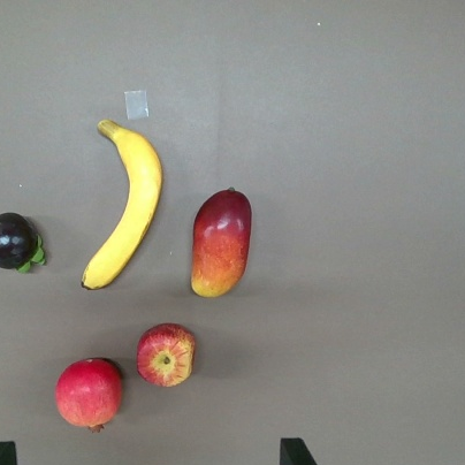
what depth is the uniformly red fruit near (90, 385) at
I need it in m. Leave out the unit. Answer: 0.503
What gripper opening do I need for the small round apple near (167, 345) (m)? Leave out the unit. Answer: 0.063
Would you mind estimating how wide the uniformly red fruit near (90, 385) is (m)? Leave out the unit. Answer: 0.076
The small round apple near (167, 345) and the banana near (142, 161): distance (m)? Leave out the unit. Answer: 0.204
